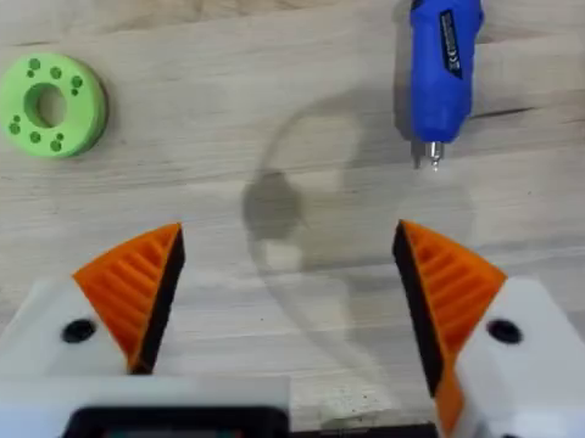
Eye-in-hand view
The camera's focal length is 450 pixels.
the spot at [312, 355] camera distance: 16 in
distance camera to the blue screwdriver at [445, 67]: 13 in
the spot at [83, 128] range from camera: 15 in
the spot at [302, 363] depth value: 16 in
